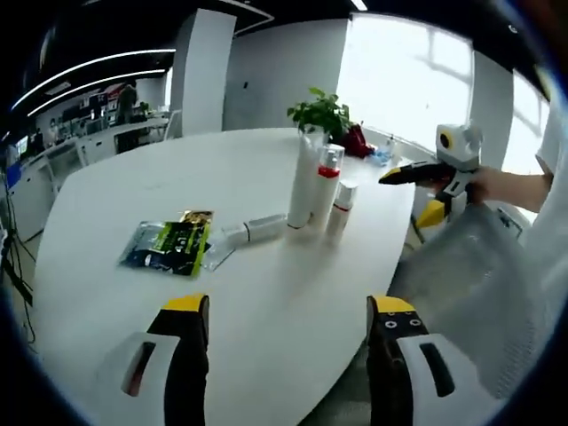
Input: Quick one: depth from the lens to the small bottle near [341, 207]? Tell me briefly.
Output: Roughly 29.4 cm from the viewpoint.
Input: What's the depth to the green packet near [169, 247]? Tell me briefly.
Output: Roughly 26.9 cm.
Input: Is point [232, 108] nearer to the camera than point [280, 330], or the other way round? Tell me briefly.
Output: Going with point [280, 330].
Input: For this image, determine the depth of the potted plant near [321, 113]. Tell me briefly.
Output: Close to 88.9 cm.
